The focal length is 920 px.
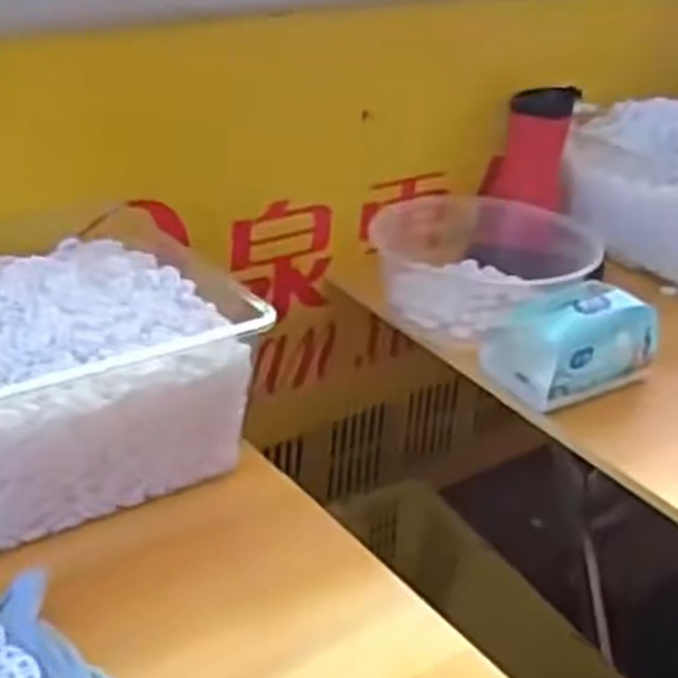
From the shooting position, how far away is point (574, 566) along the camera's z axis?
3.585 ft

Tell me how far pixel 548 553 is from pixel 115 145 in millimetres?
903

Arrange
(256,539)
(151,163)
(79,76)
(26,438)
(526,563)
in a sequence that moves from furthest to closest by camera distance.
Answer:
(151,163), (79,76), (526,563), (256,539), (26,438)

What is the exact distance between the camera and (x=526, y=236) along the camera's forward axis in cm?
106.0

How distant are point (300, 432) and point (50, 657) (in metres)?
0.760

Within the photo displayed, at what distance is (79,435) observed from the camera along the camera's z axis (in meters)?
0.643

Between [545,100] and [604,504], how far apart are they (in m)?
0.480

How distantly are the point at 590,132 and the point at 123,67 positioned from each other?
690mm

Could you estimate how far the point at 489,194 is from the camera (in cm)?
118.9

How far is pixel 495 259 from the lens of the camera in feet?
3.565

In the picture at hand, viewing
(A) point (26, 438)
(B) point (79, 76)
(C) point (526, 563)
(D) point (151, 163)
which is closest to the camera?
(A) point (26, 438)

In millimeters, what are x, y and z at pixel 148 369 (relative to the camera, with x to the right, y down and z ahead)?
(-136, 22, 656)

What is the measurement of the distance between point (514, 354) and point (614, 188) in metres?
0.406

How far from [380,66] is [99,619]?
1224mm

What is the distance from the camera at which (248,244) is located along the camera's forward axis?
1036 mm

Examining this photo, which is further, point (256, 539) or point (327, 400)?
point (327, 400)

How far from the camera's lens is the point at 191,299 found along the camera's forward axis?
0.758 meters

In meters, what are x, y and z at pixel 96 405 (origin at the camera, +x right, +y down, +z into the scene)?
(-0.171, 0.047, 0.642)

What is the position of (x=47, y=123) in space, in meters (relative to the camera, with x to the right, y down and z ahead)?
(-0.435, -0.320, 1.392)

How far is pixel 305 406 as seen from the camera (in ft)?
4.047

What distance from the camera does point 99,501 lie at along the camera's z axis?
68.3 cm

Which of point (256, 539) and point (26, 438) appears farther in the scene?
point (256, 539)

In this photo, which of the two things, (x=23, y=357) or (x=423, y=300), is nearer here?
(x=23, y=357)
